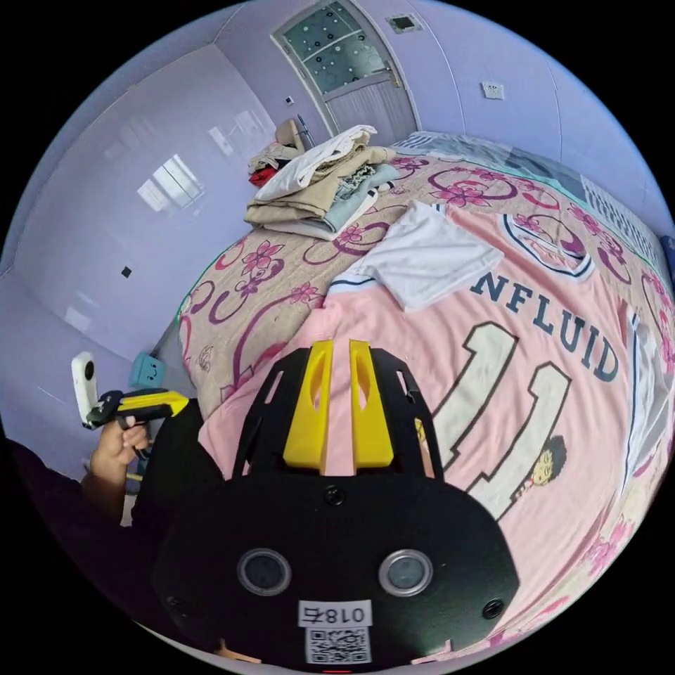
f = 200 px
### The spot at pixel x=453, y=361 and the spot at pixel x=455, y=271: distance (inches)?
6.0

### Which has more distance from the camera: the spot at pixel x=453, y=361 or the spot at pixel x=455, y=271?
spot at pixel x=455, y=271

### Depth reading at the spot at pixel x=297, y=181 (inches)?
11.8

### Estimate how far from the lens the spot at pixel x=254, y=216 is. (Unit: inches)
18.8

### If I drew a straight line from the spot at pixel x=483, y=328 to the spot at pixel x=200, y=200, how long would it be (inches)?
102.2

